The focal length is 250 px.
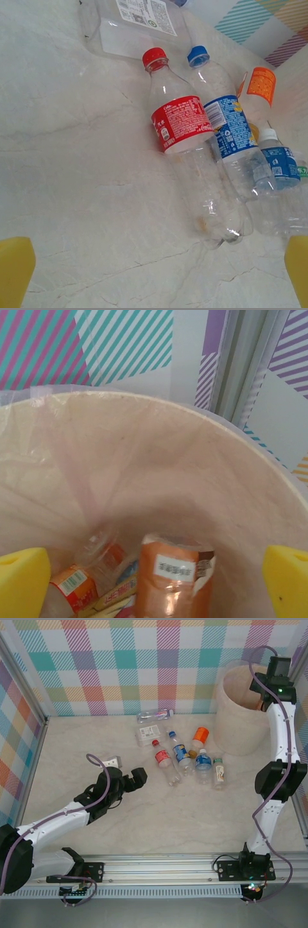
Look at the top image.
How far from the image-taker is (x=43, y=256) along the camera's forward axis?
198 millimetres

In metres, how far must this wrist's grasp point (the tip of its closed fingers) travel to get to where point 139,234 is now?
0.166

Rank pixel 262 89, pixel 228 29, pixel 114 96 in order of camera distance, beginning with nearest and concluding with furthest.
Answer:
pixel 114 96
pixel 262 89
pixel 228 29

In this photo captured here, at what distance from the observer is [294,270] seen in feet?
0.287

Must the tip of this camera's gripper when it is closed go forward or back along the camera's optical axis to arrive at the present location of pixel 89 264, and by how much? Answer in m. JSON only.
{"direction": "forward", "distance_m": 0.122}

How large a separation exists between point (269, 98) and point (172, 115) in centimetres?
21.3

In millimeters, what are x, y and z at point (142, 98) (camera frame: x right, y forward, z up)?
(-14, 325, 72)

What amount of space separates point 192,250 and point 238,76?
0.365m

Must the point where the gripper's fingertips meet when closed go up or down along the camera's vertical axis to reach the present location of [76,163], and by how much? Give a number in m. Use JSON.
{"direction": "up", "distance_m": 0.026}

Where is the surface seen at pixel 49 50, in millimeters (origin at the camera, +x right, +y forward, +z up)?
(-114, 275, 113)

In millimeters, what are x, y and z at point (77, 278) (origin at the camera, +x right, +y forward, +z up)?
(-63, 205, -102)

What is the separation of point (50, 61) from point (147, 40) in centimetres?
11.7

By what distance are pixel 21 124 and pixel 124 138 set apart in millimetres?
105

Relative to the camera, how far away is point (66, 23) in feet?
0.996

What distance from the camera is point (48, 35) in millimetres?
283

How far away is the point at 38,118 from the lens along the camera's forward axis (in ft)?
0.785

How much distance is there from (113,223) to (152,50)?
208 millimetres

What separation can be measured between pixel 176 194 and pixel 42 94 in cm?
17.9

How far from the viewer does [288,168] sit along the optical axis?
1.132ft

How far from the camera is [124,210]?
252 mm

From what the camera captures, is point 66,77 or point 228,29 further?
point 228,29

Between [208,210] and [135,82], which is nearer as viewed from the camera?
[208,210]

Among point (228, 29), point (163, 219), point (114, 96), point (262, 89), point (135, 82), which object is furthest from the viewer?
point (228, 29)

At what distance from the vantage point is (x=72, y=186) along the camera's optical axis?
0.232 meters

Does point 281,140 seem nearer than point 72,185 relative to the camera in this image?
No

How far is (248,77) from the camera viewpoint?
429 millimetres

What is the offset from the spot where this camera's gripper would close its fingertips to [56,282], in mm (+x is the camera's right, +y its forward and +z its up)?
(-78, 104, -65)
